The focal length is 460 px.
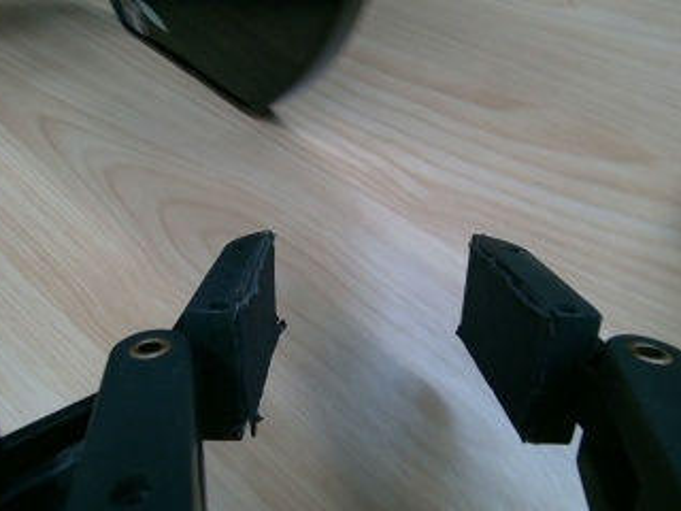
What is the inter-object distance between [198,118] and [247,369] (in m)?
0.139

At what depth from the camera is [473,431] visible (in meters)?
0.117

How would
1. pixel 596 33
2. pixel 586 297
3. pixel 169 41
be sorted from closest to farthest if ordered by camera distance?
pixel 586 297
pixel 169 41
pixel 596 33

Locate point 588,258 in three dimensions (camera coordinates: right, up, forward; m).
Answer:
(0.079, -0.001, 0.148)

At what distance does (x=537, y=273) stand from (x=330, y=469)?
0.067 metres

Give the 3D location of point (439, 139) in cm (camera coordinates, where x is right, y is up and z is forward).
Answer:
(3.8, 4.5, 18.0)

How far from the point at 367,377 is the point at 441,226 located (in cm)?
5.9

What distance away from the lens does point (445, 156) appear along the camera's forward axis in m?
0.175

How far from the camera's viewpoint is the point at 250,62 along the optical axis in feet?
0.566

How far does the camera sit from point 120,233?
5.96 inches

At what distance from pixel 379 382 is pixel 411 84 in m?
0.135

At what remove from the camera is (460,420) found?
0.119m

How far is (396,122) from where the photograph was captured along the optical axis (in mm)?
186

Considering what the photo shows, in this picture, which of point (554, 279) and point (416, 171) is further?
point (416, 171)

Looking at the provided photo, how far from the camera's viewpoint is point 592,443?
7.1cm

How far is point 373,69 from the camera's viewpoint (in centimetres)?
20.8

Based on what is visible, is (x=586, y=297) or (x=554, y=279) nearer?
(x=554, y=279)

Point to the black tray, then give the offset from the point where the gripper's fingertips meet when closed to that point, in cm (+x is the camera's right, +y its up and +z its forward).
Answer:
[237, 43], offset (-4.6, 8.8, 5.9)
